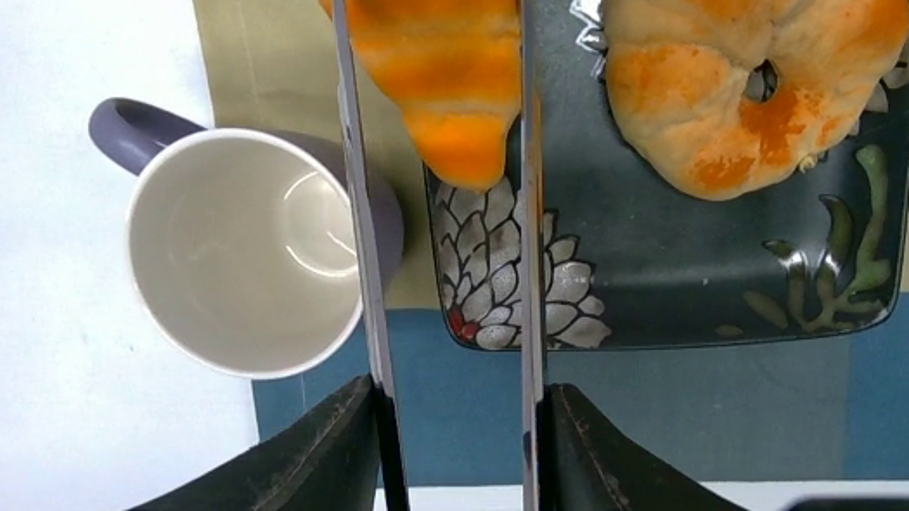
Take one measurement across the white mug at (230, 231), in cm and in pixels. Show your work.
True size ≈ 8.0 cm
Opposite edges: (213, 128), (256, 378)
Apparent size = √((256 - 213)² + (378 - 128)²) = 254 px
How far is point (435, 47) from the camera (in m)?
0.195
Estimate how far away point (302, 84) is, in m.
0.295
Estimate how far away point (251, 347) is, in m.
0.237
